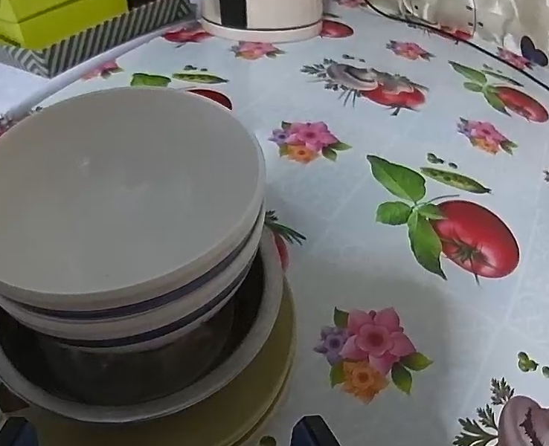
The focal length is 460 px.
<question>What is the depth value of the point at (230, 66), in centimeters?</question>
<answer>44.1 centimeters</answer>
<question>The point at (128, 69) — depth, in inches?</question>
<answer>17.3 inches</answer>
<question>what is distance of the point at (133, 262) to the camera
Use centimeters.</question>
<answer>12.8 centimeters</answer>
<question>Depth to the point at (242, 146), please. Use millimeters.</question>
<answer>160 millimeters</answer>
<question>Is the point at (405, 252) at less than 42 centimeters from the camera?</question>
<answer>yes</answer>
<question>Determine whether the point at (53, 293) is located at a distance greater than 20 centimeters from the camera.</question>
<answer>no</answer>
